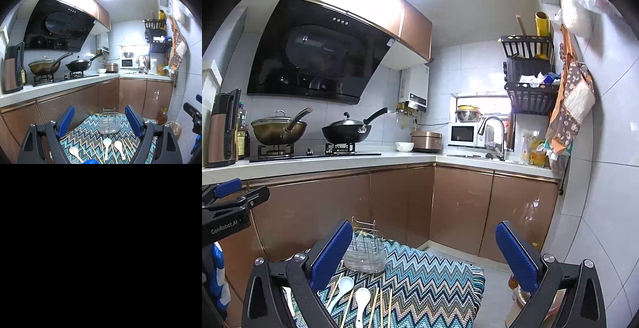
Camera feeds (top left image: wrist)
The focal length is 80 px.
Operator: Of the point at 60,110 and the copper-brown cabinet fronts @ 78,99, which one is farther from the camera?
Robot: copper-brown cabinet fronts @ 78,99
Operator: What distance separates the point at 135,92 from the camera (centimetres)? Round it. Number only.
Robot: 114
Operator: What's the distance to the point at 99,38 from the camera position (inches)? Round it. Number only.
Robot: 57
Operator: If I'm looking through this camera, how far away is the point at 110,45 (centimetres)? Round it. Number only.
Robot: 178
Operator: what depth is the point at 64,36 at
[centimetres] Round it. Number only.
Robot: 72
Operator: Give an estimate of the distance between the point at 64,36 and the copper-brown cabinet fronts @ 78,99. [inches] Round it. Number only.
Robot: 29
